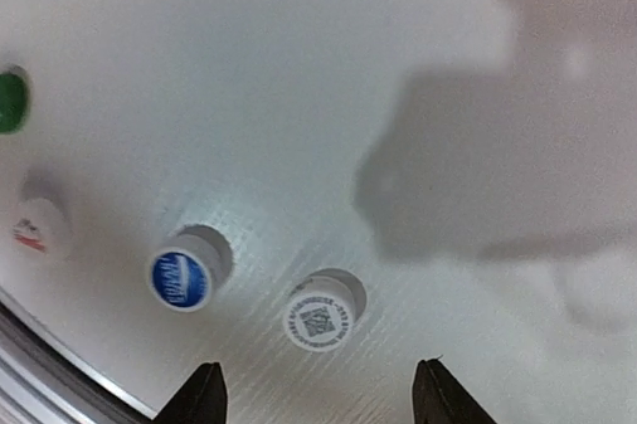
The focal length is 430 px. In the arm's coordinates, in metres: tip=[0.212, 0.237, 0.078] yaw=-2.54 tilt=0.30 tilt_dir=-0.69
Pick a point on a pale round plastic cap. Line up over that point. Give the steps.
Pale round plastic cap: at (324, 318)
Spot straight below the gripper: (334, 262)
Error right in the picture ~ -0.004 m
Error up in the picture ~ -0.022 m
Picture right, in the arm's axes = (cos(yaw), sin(yaw)) = (cos(-2.54), sin(-2.54)) = (-0.824, -0.566)
Picture up, in the arm's axes = (-sin(yaw), cos(yaw)) = (0.566, -0.824)
Move = error right * picture right + error up * picture up = -0.004 * (-0.824, -0.566) + (-0.022) * (0.566, -0.824) = (-0.009, 0.020) m
New position = tip + move = (0.212, 0.237) + (-0.009, 0.020) = (0.203, 0.257) m
Length of the move = sqrt((-0.009)**2 + 0.020**2) = 0.022 m
Lined up already (within 0.02 m)? 0.022 >= 0.02, so no
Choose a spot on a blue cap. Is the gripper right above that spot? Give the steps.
Blue cap: at (183, 277)
Spot straight below the gripper: (334, 262)
Error right in the picture ~ -0.059 m
Error up in the picture ~ -0.002 m
Picture right, in the arm's axes = (cos(yaw), sin(yaw)) = (cos(-2.54), sin(-2.54)) = (-0.824, -0.566)
Picture up, in the arm's axes = (-sin(yaw), cos(yaw)) = (0.566, -0.824)
Move = error right * picture right + error up * picture up = -0.059 * (-0.824, -0.566) + (-0.002) * (0.566, -0.824) = (0.047, 0.035) m
New position = tip + move = (0.212, 0.237) + (0.047, 0.035) = (0.259, 0.272) m
Length of the move = sqrt(0.047**2 + 0.035**2) = 0.059 m
Lined up (within 0.02 m)? 0.059 >= 0.02, so no
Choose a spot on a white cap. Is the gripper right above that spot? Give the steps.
White cap: at (42, 225)
Spot straight below the gripper: (334, 262)
Error right in the picture ~ -0.133 m
Error up in the picture ~ 0.016 m
Picture right, in the arm's axes = (cos(yaw), sin(yaw)) = (cos(-2.54), sin(-2.54)) = (-0.824, -0.566)
Picture up, in the arm's axes = (-sin(yaw), cos(yaw)) = (0.566, -0.824)
Move = error right * picture right + error up * picture up = -0.133 * (-0.824, -0.566) + 0.016 * (0.566, -0.824) = (0.119, 0.062) m
New position = tip + move = (0.212, 0.237) + (0.119, 0.062) = (0.331, 0.299) m
Length of the move = sqrt(0.119**2 + 0.062**2) = 0.134 m
Lined up (within 0.02 m)? 0.134 >= 0.02, so no
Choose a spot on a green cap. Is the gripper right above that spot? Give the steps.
Green cap: at (1, 103)
Spot straight below the gripper: (334, 262)
Error right in the picture ~ -0.155 m
Error up in the picture ~ 0.073 m
Picture right, in the arm's axes = (cos(yaw), sin(yaw)) = (cos(-2.54), sin(-2.54)) = (-0.824, -0.566)
Picture up, in the arm's axes = (-sin(yaw), cos(yaw)) = (0.566, -0.824)
Move = error right * picture right + error up * picture up = -0.155 * (-0.824, -0.566) + 0.073 * (0.566, -0.824) = (0.169, 0.028) m
New position = tip + move = (0.212, 0.237) + (0.169, 0.028) = (0.381, 0.265) m
Length of the move = sqrt(0.169**2 + 0.028**2) = 0.171 m
Lined up (within 0.02 m)? 0.171 >= 0.02, so no
